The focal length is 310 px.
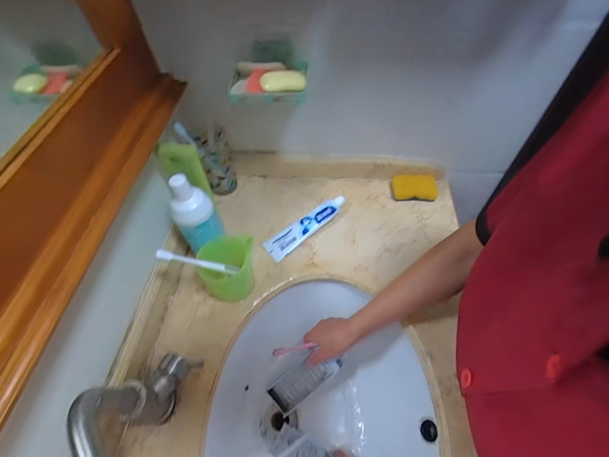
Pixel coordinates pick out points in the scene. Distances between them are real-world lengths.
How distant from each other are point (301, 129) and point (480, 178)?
0.43 meters

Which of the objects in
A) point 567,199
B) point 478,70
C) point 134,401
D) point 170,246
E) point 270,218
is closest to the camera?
point 567,199

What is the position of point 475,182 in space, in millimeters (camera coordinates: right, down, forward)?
(400, -107, 734)

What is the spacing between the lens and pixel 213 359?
52.4 centimetres

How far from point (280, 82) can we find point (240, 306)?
0.39 metres

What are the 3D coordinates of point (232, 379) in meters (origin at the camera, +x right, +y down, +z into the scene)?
(-0.140, 0.293, 0.608)

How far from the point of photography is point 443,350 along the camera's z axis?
19.52 inches

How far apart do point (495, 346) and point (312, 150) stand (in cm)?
52.7

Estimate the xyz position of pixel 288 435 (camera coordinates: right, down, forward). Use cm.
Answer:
(-3.0, 38.3, 58.1)

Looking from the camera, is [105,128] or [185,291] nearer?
[105,128]

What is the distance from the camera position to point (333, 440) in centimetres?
56.4

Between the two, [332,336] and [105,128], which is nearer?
[105,128]

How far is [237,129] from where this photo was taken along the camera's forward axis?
0.65 m

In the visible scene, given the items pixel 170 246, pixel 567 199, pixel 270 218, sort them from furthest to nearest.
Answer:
pixel 270 218, pixel 170 246, pixel 567 199

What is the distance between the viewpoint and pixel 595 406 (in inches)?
7.72

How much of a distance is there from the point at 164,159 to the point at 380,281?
0.43 meters

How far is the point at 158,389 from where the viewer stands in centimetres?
43.0

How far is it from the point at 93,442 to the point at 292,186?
56.4 cm

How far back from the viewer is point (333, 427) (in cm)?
57.7

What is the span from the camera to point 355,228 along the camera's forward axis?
655mm

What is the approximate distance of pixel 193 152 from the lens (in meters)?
0.50

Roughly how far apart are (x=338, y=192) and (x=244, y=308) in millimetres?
336

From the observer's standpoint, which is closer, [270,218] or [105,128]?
[105,128]
